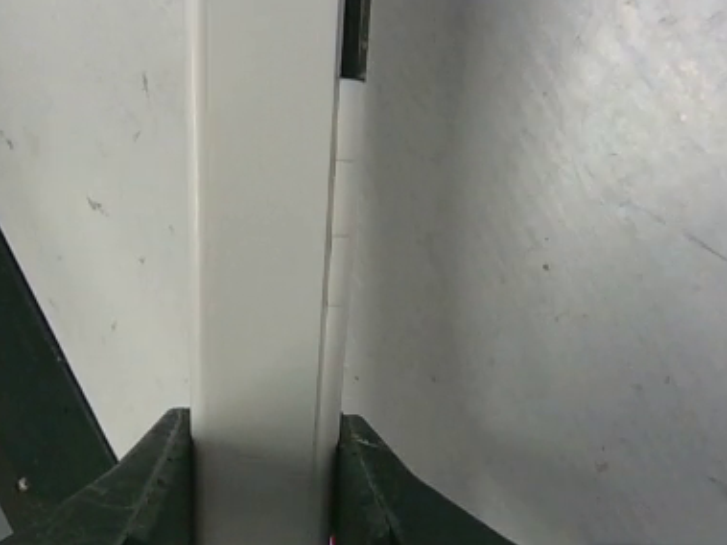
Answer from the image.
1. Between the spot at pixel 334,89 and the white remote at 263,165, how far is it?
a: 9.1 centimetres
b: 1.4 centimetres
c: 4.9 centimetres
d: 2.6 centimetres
b
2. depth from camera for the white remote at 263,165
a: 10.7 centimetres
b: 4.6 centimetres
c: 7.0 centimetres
a
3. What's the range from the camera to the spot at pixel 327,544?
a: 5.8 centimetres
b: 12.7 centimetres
b
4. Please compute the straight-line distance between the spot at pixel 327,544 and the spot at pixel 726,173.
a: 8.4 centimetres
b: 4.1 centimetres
a
